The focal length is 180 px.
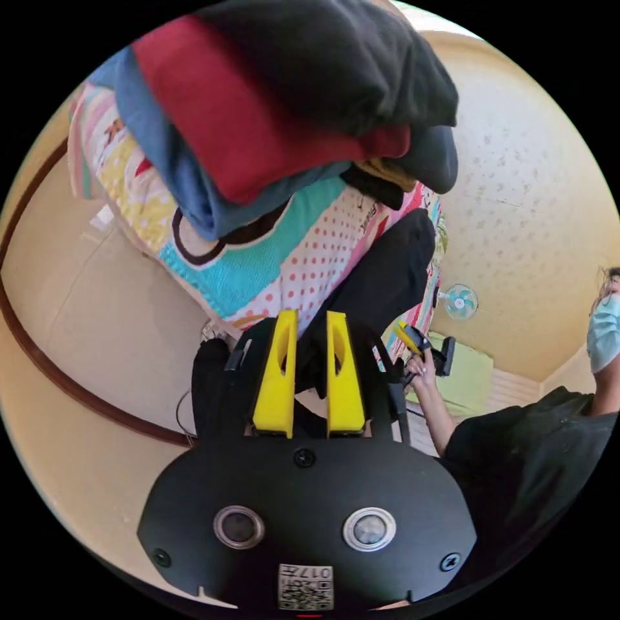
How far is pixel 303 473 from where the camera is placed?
4.2 cm

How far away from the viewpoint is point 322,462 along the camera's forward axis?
45mm

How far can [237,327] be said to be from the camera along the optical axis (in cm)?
18.7

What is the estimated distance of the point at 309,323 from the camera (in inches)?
10.92

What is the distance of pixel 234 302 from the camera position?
17.3 cm
